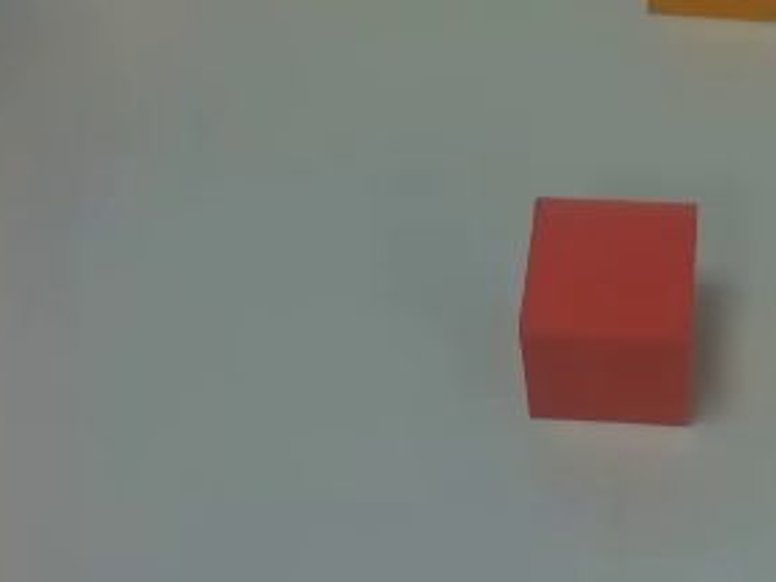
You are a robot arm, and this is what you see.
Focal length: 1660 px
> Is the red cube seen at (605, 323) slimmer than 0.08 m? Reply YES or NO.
YES
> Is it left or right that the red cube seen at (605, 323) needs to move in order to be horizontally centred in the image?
left
